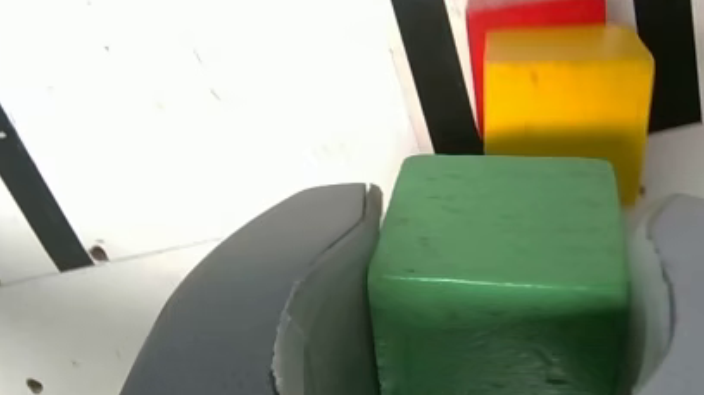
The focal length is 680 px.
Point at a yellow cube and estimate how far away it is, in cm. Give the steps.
Position in the image: (568, 88)
Edge pixels: (485, 99), (648, 118)
Size in pixels = sqrt((648 - 485)^2 + (118 - 99)^2) = 164 px
Physical size ≈ 4.0 cm
Distance from the camera = focal length * physical size / size in pixels = 680 * 4.0 / 164 = 16.6 cm
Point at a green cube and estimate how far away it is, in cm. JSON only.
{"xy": [473, 332], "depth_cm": 10.6}
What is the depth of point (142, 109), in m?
0.27
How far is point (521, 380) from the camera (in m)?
0.11
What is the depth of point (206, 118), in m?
0.27
